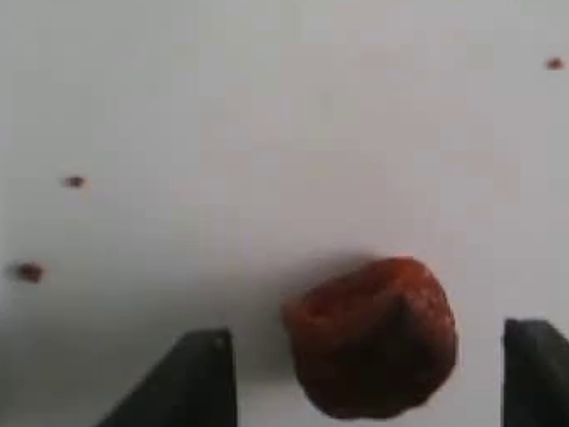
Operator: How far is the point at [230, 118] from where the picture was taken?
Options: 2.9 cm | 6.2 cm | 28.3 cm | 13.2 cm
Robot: 13.2 cm
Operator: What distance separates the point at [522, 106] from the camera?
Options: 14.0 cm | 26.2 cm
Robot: 14.0 cm
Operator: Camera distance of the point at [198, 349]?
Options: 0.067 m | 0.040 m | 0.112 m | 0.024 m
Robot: 0.112 m
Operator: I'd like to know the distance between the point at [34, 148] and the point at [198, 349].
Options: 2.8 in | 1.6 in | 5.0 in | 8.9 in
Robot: 1.6 in
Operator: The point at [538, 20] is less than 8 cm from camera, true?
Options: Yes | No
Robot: No
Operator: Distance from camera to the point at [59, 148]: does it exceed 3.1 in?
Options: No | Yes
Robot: Yes
